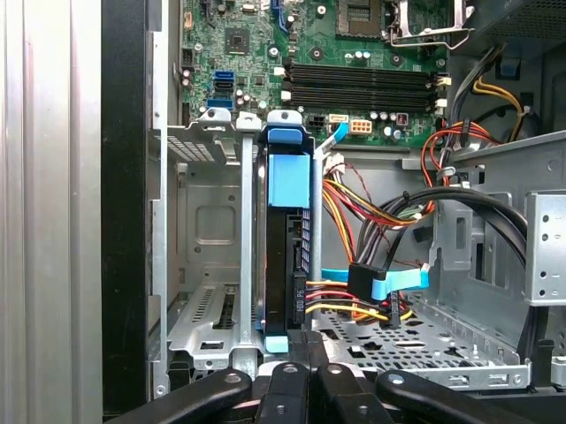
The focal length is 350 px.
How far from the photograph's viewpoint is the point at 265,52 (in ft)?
1.04

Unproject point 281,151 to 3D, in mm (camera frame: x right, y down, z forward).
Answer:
(-1, -33, 180)

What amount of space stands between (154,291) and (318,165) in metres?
0.10

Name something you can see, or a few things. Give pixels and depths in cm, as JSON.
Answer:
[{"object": "disk", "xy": [289, 256], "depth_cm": 18.4}]

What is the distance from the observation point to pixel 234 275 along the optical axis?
1.099 ft

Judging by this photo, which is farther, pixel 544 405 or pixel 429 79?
pixel 429 79

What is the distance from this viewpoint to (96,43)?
1.036 ft

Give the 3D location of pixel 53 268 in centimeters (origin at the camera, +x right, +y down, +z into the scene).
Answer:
(-21.3, 4.8, 32.1)

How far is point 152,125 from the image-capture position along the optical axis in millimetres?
161

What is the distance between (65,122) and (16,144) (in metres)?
0.05

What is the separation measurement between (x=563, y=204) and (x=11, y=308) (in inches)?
17.05

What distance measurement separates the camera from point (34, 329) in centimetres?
32.1

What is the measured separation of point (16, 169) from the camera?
1.030 ft

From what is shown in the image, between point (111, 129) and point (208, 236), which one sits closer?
point (111, 129)

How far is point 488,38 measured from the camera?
0.31 m

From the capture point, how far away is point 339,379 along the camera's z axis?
0.353 feet

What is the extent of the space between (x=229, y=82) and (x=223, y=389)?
0.27 metres

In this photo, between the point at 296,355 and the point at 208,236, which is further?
the point at 208,236
